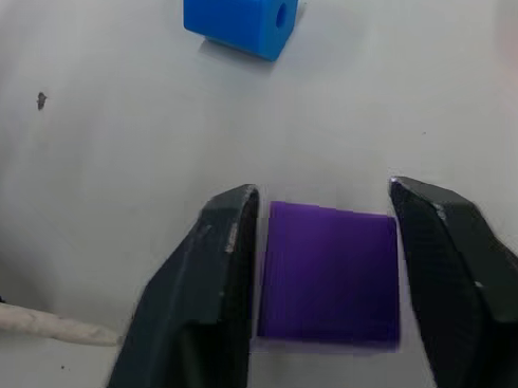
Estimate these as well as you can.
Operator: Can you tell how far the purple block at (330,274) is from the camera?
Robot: 3.4 in
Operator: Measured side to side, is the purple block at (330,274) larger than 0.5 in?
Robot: yes
